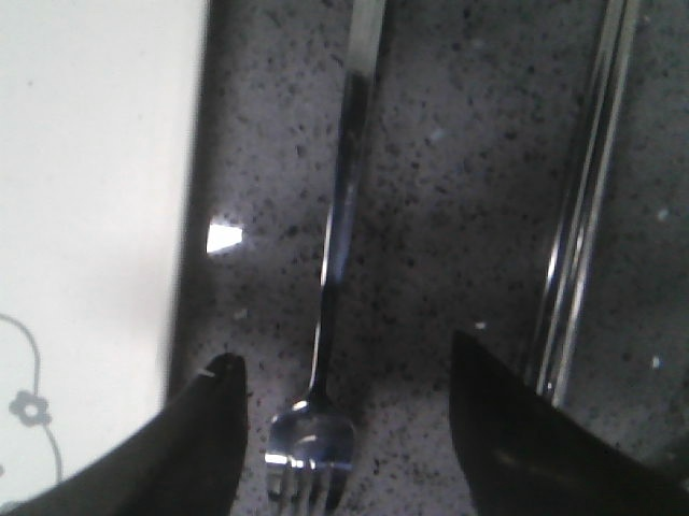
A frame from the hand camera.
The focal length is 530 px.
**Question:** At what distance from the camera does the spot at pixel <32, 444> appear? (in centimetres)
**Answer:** Estimated at 15.9 centimetres.

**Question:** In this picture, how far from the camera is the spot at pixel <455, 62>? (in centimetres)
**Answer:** It's 13.9 centimetres away.

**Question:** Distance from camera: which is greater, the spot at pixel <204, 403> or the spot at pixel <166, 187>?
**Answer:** The more distant is the spot at pixel <166, 187>.

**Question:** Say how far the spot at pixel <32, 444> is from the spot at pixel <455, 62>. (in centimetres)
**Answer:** Just about 16.3 centimetres.

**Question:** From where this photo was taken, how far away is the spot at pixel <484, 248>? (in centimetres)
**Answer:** 14.9 centimetres from the camera.

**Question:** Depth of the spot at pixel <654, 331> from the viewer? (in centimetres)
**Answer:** The depth is 15.4 centimetres.

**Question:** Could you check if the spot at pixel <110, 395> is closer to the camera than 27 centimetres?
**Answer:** yes

